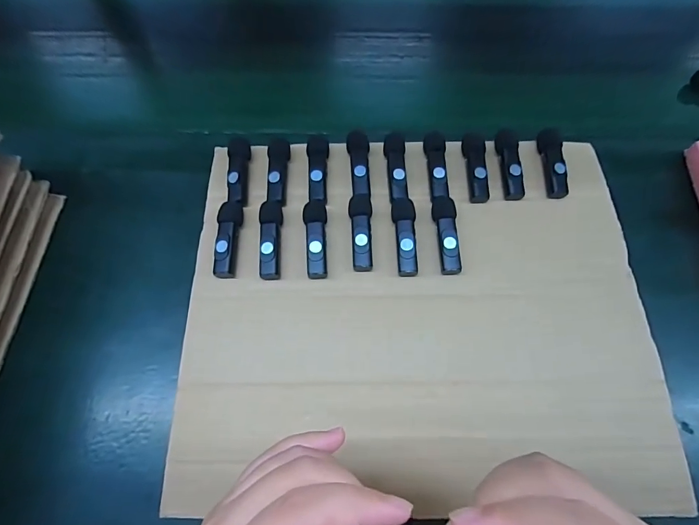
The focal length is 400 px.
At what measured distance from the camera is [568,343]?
0.291m

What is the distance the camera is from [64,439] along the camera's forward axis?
1.048 feet

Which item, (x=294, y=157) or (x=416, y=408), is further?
(x=294, y=157)

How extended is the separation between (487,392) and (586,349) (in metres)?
0.080

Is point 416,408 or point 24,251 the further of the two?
point 24,251

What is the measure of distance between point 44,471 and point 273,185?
28.4 centimetres

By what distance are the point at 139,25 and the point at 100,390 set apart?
2.159ft

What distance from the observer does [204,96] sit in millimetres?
740

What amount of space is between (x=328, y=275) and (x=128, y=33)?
27.19 inches

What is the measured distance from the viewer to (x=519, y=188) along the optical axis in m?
0.335

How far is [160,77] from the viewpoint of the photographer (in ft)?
2.437

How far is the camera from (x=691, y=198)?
38.6cm

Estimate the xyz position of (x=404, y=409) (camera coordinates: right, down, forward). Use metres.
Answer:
(0.039, 0.104, 0.281)

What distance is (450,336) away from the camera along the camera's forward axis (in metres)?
0.301

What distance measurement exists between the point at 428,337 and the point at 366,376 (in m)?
0.055

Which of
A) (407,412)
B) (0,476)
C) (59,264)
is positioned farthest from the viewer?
(59,264)

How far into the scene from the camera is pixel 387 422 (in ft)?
0.909

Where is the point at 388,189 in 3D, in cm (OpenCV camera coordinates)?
(3.4, -6.2, 34.3)

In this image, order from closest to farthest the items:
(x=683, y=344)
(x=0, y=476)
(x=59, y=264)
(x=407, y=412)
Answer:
(x=407, y=412), (x=0, y=476), (x=683, y=344), (x=59, y=264)

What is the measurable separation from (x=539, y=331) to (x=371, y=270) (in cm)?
13.4

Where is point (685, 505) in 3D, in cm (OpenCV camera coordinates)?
(21.8, 15.7, 25.4)

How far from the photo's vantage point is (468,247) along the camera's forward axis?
0.320m

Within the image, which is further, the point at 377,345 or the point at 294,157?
the point at 294,157
